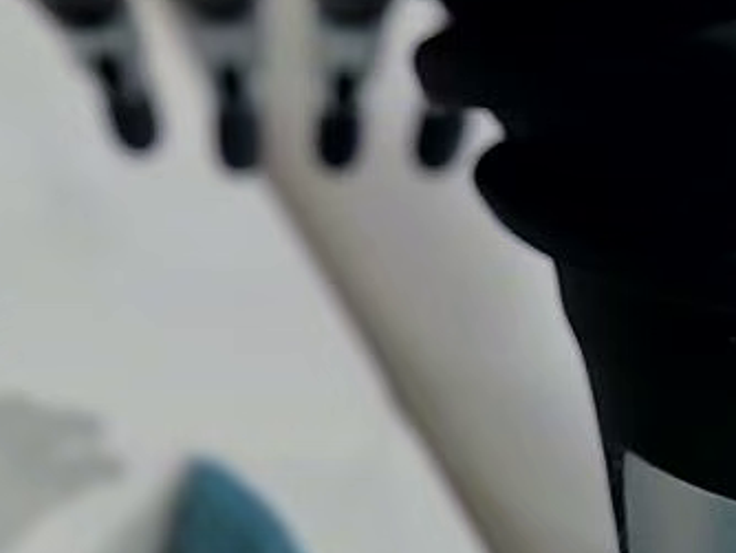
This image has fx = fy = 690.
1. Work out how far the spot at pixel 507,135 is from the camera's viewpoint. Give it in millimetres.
Roughly 75 millimetres from the viewpoint.
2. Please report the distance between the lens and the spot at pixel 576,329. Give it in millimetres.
85 millimetres, roughly.
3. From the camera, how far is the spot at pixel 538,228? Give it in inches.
Maybe 2.9 inches.
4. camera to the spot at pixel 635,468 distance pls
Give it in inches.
Its depth is about 3.6 inches.
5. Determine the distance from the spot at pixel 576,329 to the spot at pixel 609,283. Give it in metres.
roughly 0.011 metres
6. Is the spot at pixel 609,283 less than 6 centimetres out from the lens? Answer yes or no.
no
